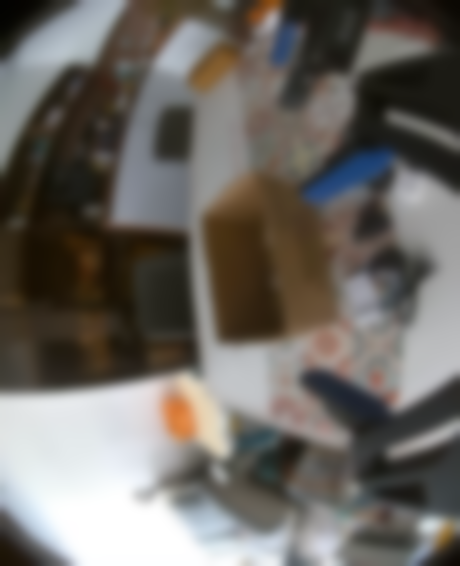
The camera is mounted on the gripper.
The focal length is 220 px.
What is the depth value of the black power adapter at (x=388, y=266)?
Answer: The photo places the black power adapter at (x=388, y=266) at a depth of 0.253 meters.
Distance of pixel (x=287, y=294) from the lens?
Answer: The photo places pixel (x=287, y=294) at a depth of 0.252 meters.
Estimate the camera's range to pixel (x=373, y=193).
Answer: From where the picture was taken, pixel (x=373, y=193) is about 0.282 meters away.
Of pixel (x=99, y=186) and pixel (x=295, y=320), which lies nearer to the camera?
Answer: Between pixel (x=99, y=186) and pixel (x=295, y=320), the one more in the foreground is pixel (x=295, y=320).
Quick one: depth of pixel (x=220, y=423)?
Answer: In camera coordinates, pixel (x=220, y=423) has a depth of 1.059 meters.
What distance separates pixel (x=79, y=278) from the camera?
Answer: Pixel (x=79, y=278) is at a depth of 1.045 meters.
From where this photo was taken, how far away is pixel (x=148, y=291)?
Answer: From where the picture was taken, pixel (x=148, y=291) is about 0.910 meters away.
